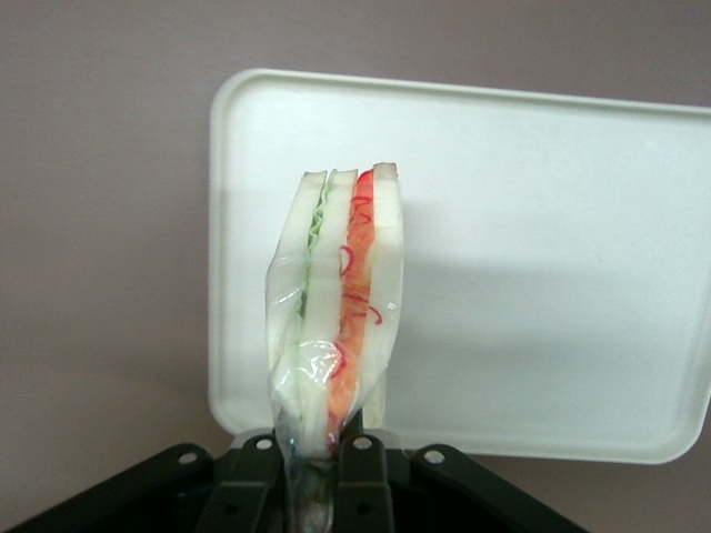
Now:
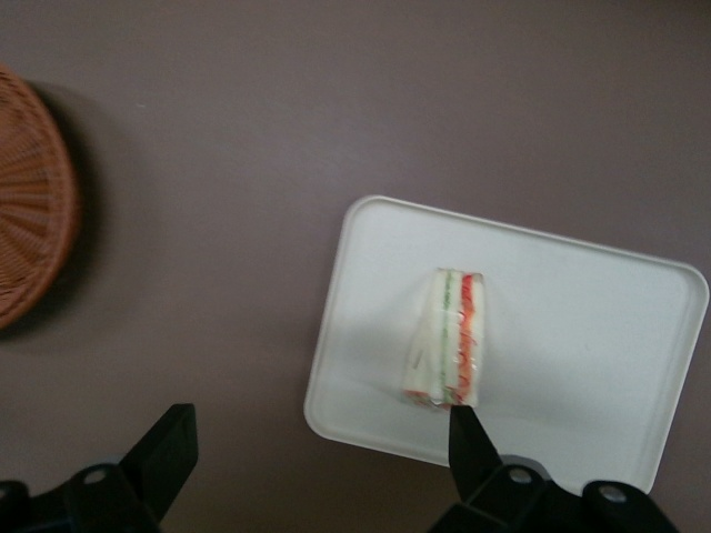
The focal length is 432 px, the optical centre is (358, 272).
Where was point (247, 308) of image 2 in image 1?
[100, 272]
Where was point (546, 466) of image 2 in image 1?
[554, 427]
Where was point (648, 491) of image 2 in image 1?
[693, 437]
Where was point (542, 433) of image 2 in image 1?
[546, 384]
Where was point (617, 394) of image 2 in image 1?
[644, 317]
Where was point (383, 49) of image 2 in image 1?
out of view
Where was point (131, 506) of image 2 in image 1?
on the gripper
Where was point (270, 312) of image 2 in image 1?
[135, 274]
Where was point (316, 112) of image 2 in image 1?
out of view
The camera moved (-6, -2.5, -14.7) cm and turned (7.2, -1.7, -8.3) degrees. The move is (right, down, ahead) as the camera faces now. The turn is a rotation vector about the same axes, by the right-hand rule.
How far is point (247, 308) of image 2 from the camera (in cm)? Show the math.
Match in image 1: (100, 272)
Lens distortion: small
Corrected for the turn = (100, 272) rotated by (-7.2, 1.7, 8.3) degrees = (115, 290)
Disparity in x = 115 - 247 = -132 px
Pixels from centre = 115 - 358 = -243 px
Depth = (focal length · move right - pixels from centre · move ahead) / disparity = (432 · (-6) - (-243) · (-14.7)) / (-132) = (-2592 - 3572.1) / (-132) = -6164.1 / (-132) = 46.7 cm
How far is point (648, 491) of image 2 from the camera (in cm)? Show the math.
Match in image 1: (693, 437)
Lens distortion: small
Corrected for the turn = (693, 437) rotated by (-7.2, 1.7, 8.3) degrees = (704, 561)
Disparity in y = 561 - 491 = 70 px
Pixels from centre = 561 - 272 = 289 px
Depth = (focal length · move down - pixels from centre · move ahead) / disparity = (432 · (-2.5) - 289 · (-14.7)) / 70 = (-1080 - (-4248.3)) / 70 = 3168.3 / 70 = 45.3 cm
